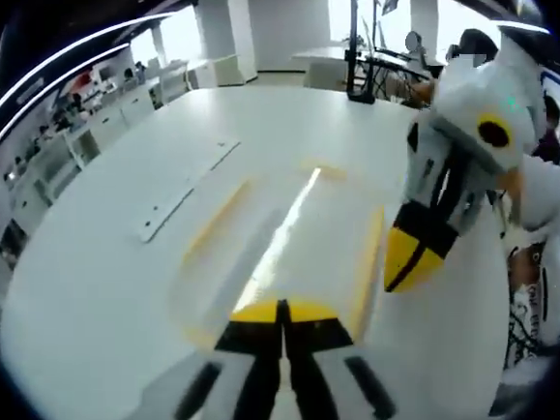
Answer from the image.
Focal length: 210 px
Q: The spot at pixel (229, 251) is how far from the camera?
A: In this image, the depth of the spot at pixel (229, 251) is roughly 24.7cm.
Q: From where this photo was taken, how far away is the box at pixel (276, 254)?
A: Measured from the camera, the box at pixel (276, 254) is 24.0cm away.
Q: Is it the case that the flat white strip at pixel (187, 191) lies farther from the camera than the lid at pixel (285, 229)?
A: Yep.
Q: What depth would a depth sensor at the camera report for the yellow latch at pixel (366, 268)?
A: From the viewpoint of this photo, the yellow latch at pixel (366, 268) is 21.6cm away.
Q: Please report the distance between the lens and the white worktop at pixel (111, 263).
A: In camera coordinates, the white worktop at pixel (111, 263) has a depth of 23.5cm.
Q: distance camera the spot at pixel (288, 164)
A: The camera is separated from the spot at pixel (288, 164) by 35.7cm.
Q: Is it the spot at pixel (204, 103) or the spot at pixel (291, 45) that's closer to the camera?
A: Between the spot at pixel (204, 103) and the spot at pixel (291, 45), the one more in the foreground is the spot at pixel (204, 103).
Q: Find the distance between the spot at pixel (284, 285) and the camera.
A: The spot at pixel (284, 285) appears at a camera distance of 21.3cm.
